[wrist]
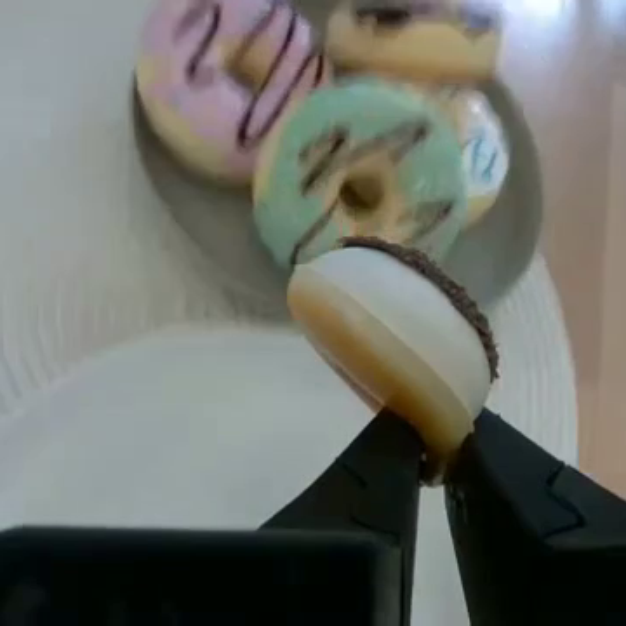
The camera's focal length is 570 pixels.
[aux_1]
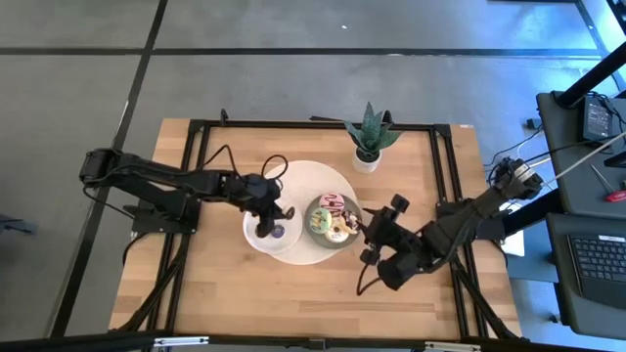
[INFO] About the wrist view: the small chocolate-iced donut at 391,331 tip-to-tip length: 0.039 m
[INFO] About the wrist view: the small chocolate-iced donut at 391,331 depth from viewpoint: 0.093 m
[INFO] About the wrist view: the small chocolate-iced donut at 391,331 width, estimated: 0.022 m
